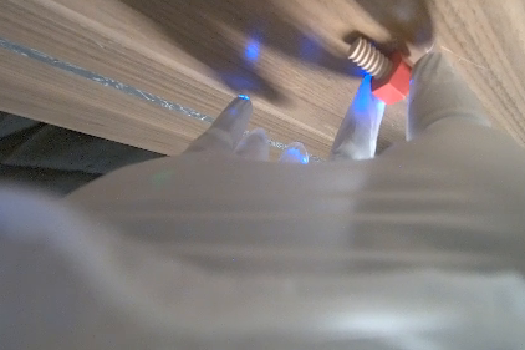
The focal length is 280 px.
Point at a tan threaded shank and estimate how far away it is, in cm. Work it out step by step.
Position in the image: (365, 55)
Endpoints: (352, 45), (389, 73)
Apparent size = sqrt((389 - 352)**2 + (73 - 45)**2) = 46 px
Real size ~ 2.4 cm
Depth = focal length * real size / apparent size = 280 * 2.4 / 46 = 14.6 cm
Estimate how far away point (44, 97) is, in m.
0.288
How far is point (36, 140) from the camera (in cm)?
38.5
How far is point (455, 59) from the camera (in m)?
0.143
